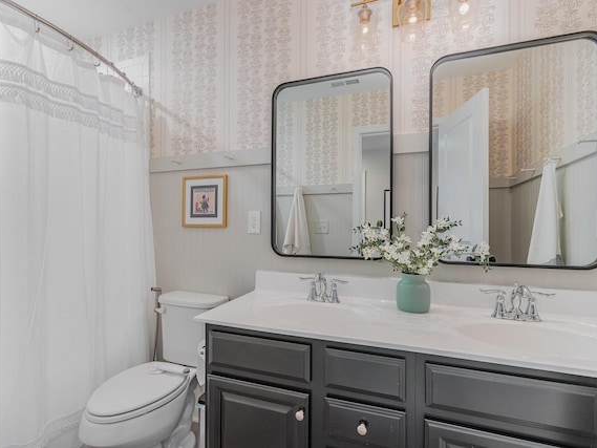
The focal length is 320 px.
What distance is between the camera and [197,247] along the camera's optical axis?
187cm

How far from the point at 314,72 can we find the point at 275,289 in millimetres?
1123

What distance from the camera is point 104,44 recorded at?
6.98 feet

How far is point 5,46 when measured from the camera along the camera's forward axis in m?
1.19

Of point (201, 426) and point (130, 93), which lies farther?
point (130, 93)

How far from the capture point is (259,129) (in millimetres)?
1744

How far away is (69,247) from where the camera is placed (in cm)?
142

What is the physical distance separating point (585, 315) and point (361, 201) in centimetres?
94

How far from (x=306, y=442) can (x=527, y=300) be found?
3.16 feet

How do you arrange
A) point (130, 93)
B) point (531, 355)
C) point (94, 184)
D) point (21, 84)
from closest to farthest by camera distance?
1. point (531, 355)
2. point (21, 84)
3. point (94, 184)
4. point (130, 93)

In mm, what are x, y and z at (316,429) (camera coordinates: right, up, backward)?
(58, -679, -1062)

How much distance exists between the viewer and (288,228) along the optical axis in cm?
168

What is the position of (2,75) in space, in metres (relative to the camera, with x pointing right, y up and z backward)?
(-1.12, 0.56, -1.17)

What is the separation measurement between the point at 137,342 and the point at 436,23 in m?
2.21

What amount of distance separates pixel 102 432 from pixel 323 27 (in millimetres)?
2048

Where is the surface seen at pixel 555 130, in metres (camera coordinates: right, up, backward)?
(1.01, 0.37, -1.30)

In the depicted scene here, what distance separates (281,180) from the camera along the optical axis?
169 centimetres

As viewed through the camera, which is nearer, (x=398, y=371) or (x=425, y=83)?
(x=398, y=371)

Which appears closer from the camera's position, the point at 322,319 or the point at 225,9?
the point at 322,319

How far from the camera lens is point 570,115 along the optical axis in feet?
4.22

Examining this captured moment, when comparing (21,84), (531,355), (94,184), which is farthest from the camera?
(94,184)

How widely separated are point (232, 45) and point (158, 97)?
57cm

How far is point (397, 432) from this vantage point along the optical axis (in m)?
0.98
